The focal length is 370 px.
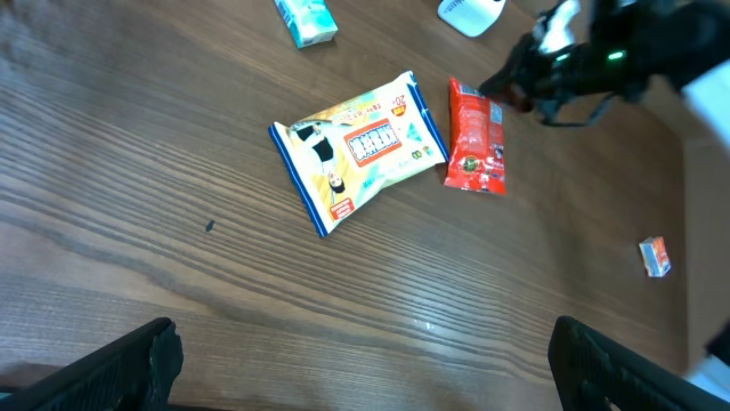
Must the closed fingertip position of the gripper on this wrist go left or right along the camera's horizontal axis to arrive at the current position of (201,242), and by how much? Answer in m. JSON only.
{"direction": "left", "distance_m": 0.165}

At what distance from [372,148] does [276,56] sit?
159 millimetres

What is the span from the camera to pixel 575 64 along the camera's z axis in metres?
0.40

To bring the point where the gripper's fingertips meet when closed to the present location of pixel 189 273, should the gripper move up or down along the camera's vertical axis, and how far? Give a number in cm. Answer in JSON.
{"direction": "down", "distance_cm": 3.2}

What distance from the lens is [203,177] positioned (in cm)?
38.2

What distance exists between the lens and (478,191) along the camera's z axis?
0.56 m

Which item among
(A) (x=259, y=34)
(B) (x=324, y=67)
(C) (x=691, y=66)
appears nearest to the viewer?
(C) (x=691, y=66)

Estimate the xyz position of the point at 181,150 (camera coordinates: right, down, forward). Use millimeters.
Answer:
(-188, -57, 376)

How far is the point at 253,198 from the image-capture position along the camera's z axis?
40.4 centimetres

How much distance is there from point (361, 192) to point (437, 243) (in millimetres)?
148

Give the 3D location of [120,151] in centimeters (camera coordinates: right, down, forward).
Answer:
(-23.4, -5.2, 35.0)

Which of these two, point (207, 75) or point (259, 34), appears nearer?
point (207, 75)

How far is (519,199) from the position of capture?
606 mm

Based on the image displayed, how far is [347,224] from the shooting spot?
452 millimetres

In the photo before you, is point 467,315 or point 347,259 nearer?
point 347,259

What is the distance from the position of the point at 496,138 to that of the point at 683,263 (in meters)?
0.64

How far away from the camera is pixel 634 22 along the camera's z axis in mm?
354

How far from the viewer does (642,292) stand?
74.0 centimetres

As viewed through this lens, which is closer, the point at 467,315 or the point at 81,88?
the point at 81,88

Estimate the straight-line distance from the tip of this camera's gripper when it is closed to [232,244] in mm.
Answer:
322

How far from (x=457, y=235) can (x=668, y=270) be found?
0.55 metres

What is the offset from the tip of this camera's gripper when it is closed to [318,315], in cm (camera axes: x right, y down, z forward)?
(-5.2, 9.0, 32.3)

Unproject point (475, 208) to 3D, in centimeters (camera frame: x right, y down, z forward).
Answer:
(16.4, 0.3, 55.6)

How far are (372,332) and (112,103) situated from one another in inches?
14.49

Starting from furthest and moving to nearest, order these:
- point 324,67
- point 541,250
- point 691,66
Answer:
point 541,250 → point 324,67 → point 691,66

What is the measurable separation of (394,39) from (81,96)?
0.39 metres

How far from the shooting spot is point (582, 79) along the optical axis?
39.4cm
